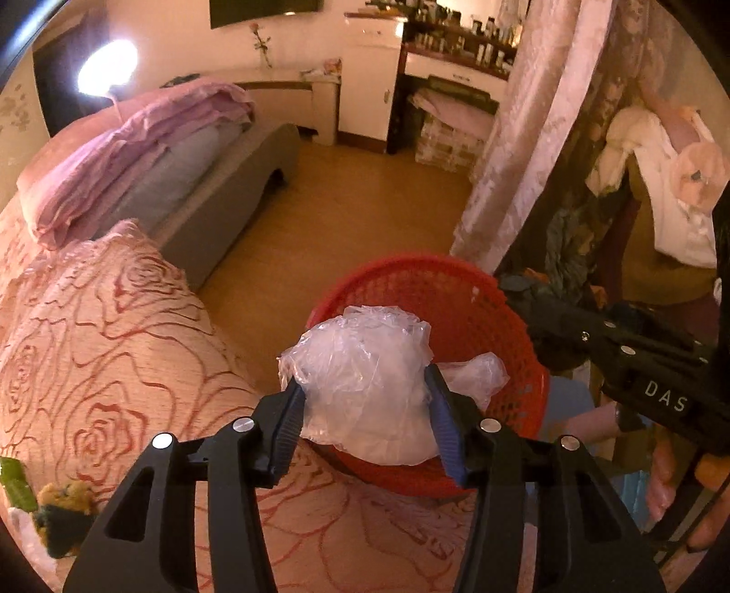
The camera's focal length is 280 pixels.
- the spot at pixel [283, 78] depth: 1160 millimetres
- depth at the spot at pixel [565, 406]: 451 millimetres
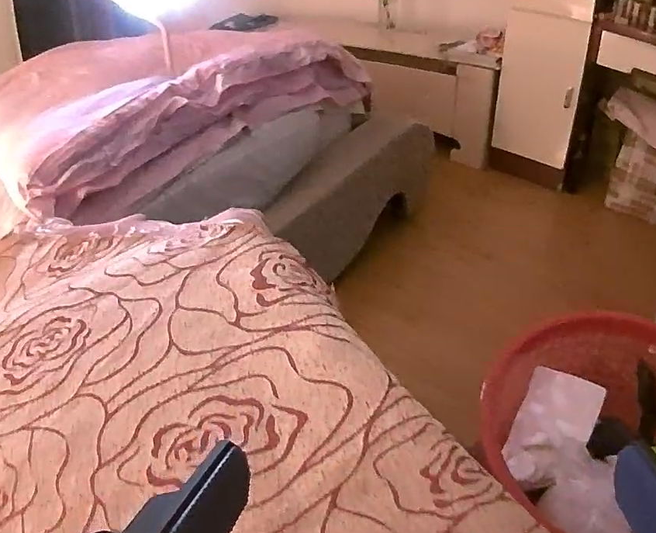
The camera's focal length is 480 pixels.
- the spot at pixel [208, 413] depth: 232 millimetres
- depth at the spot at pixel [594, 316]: 322 millimetres
